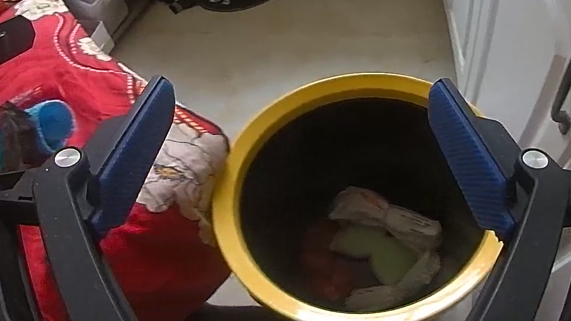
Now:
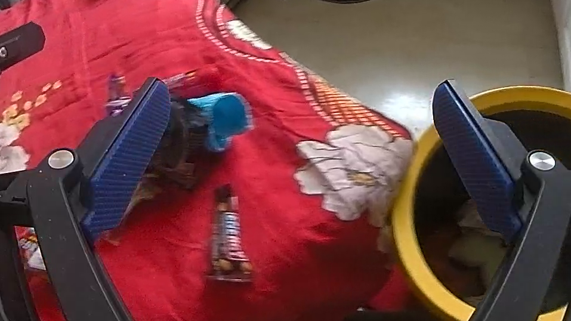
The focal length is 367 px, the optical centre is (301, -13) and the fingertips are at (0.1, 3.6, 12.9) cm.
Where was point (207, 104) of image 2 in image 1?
[34, 110]
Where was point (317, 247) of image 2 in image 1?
[133, 238]
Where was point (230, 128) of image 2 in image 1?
[60, 132]
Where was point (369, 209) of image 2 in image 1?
[176, 202]
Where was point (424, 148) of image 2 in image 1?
[244, 145]
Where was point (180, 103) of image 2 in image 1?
[15, 112]
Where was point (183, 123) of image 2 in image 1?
[15, 128]
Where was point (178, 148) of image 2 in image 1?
[16, 152]
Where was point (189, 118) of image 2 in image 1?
[19, 123]
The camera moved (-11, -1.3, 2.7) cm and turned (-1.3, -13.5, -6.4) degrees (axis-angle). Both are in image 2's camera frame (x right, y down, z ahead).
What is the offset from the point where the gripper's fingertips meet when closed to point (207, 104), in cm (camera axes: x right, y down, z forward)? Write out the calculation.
In image 1: (34, 110)
Lens distortion: too large to triangulate
Depth ≈ 28.0 cm
Right of the camera ≈ -7.6 cm
Down from the camera ≈ 9.5 cm
Offset = (right, down, depth) - fingertips = (-7.6, 9.5, 28.0) - (0.1, 3.6, 12.9) = (-7.7, 5.9, 15.1) cm
Between the fingers? no
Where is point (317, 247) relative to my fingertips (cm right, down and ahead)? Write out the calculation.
In image 1: (133, 238)
Lens distortion: too large to triangulate
Depth ≈ 21.6 cm
Right of the camera ≈ 1.2 cm
Down from the camera ≈ 18.8 cm
Offset = (right, down, depth) - fingertips = (1.2, 18.8, 21.6) - (0.1, 3.6, 12.9) = (1.1, 15.2, 8.7) cm
Between the fingers? no
